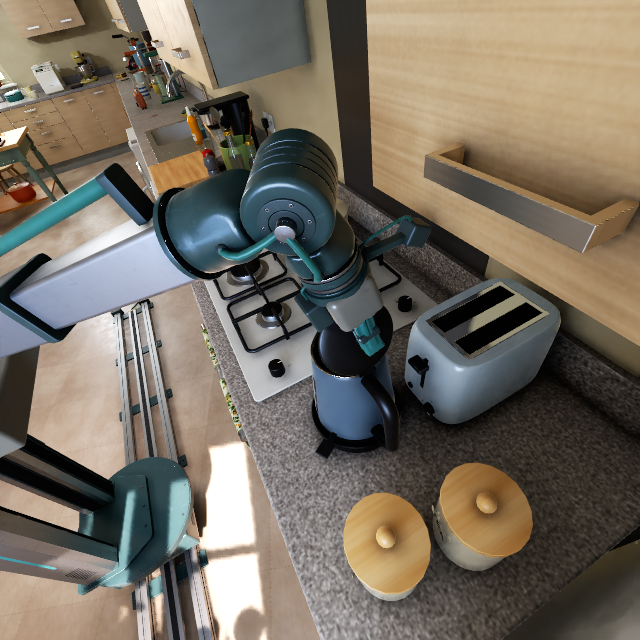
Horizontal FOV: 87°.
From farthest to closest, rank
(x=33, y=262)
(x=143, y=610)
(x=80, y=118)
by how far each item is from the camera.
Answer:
1. (x=80, y=118)
2. (x=143, y=610)
3. (x=33, y=262)

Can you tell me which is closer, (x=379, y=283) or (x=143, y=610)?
(x=379, y=283)

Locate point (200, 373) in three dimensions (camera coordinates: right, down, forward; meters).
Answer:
(-0.719, 0.322, 2.015)

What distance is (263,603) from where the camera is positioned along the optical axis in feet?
4.029

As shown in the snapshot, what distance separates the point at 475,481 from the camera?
1.469 ft

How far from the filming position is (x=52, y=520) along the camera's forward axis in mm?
1550

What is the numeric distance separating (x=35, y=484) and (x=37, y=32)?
6.028 m

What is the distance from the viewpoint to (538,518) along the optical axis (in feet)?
1.713

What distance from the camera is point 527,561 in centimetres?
48.9

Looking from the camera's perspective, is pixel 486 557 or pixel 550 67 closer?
pixel 550 67

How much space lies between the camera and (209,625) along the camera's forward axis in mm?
1178

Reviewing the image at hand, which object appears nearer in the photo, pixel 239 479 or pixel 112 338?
pixel 239 479

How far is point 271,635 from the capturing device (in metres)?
1.165

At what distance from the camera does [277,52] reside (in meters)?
0.974

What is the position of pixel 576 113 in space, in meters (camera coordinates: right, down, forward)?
(0.145, -0.116, 0.189)

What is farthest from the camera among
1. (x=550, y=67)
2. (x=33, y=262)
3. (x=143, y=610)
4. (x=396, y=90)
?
(x=143, y=610)

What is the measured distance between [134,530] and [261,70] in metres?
1.604

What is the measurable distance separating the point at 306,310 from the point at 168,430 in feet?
5.610

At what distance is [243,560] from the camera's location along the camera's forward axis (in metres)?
1.329

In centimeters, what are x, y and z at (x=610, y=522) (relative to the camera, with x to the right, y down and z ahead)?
(43.8, 30.5, 50.5)

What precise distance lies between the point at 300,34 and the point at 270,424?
3.557ft

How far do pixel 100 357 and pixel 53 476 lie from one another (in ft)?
4.347

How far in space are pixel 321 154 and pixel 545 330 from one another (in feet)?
1.622
